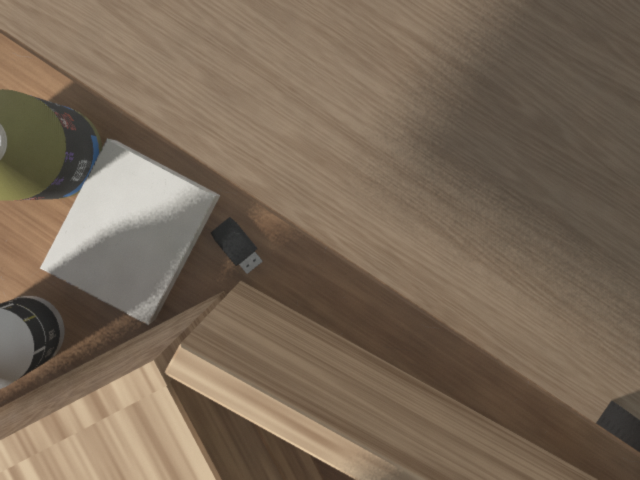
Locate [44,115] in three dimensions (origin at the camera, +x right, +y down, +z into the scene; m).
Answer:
(-0.160, -0.072, 0.712)

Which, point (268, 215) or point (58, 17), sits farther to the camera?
point (58, 17)

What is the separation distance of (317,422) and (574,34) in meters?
1.247

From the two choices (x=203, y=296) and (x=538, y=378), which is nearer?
(x=203, y=296)

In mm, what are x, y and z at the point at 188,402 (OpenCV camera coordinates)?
(-73, 90, 678)

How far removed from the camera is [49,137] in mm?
709

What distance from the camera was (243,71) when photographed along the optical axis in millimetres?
1654

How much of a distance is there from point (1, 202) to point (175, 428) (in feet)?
1.328

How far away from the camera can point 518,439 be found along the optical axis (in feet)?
2.744

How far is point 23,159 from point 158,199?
14.5cm

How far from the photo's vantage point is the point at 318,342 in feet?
2.484

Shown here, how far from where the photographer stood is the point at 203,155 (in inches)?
65.30

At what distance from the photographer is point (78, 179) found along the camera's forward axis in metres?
0.805

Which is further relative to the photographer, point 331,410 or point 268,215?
point 268,215

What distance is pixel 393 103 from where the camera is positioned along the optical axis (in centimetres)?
165.4

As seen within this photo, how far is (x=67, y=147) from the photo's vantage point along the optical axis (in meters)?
0.740

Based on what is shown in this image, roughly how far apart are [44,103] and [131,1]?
37.45 inches
